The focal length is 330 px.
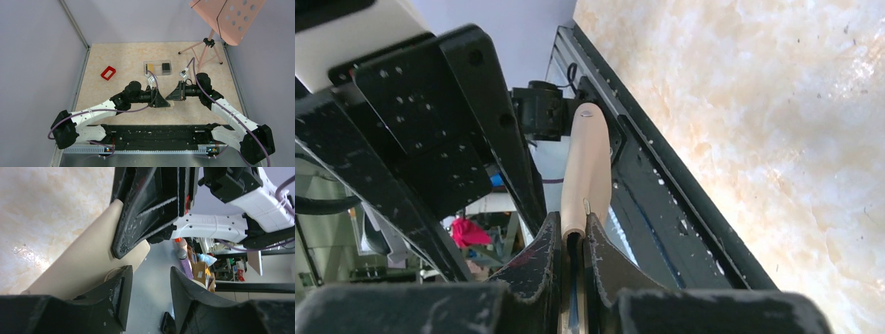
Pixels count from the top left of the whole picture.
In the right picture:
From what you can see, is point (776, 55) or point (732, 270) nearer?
point (776, 55)

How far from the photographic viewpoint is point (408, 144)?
0.494ft

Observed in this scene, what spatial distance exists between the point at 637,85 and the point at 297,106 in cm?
39.5

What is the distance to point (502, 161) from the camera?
16.0cm

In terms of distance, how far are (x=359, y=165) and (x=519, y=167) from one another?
68 mm

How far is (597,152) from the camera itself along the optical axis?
0.511 feet

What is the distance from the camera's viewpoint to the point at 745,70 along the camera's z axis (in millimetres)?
305

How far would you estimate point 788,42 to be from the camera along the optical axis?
0.268 m

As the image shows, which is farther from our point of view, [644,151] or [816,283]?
[644,151]

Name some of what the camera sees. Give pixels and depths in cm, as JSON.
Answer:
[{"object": "holder", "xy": [586, 170], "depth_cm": 14.4}]

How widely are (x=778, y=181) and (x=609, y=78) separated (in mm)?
341

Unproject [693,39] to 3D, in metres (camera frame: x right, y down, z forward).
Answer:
(0.113, -0.141, 0.368)

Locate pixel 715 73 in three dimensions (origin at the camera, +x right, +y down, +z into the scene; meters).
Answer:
(0.127, -0.096, 0.339)

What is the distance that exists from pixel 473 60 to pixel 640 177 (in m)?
0.335

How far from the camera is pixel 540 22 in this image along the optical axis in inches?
28.90

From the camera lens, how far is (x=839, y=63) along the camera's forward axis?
234mm

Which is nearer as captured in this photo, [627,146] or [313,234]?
[627,146]

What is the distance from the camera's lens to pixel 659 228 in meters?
0.413
